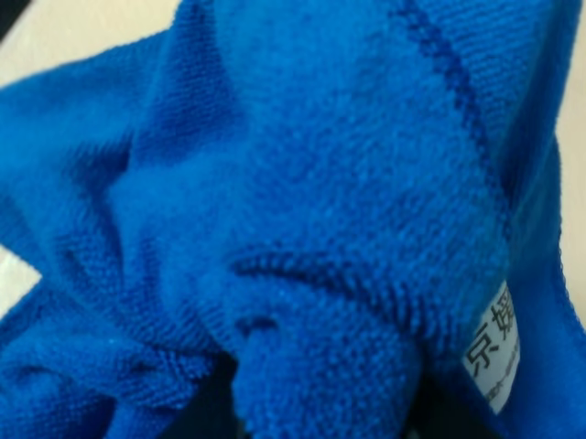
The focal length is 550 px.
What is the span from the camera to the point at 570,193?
0.896 feet

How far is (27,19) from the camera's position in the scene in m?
0.40

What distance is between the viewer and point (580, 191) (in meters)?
0.27

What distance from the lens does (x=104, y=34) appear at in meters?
0.37

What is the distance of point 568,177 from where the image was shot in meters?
0.27

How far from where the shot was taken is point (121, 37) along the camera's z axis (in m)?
0.37

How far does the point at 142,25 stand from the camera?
1.191ft

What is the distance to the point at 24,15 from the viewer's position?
15.63 inches
